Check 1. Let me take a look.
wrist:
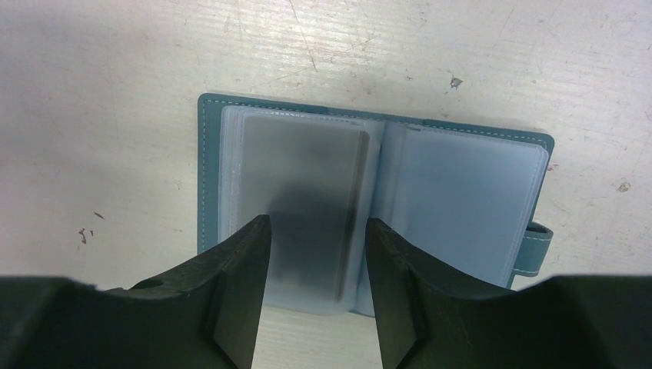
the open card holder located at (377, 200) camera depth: 15.0 cm
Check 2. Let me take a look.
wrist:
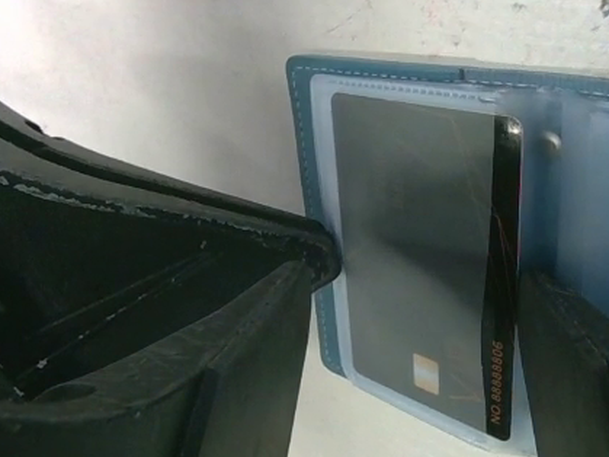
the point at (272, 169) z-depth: 20.6 cm
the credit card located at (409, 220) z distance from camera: 16.0 cm
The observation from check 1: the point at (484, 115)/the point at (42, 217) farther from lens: the point at (42, 217)
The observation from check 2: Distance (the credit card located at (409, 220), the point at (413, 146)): 2.0 cm
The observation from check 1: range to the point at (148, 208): 16.9 cm
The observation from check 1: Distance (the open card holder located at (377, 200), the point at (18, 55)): 17.7 cm
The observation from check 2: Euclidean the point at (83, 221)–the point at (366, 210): 6.8 cm
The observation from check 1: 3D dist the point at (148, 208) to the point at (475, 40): 17.3 cm
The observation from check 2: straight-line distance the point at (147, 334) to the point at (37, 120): 18.6 cm
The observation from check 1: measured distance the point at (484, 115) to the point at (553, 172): 4.3 cm
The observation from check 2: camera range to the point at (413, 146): 15.1 cm
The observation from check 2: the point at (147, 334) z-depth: 16.5 cm
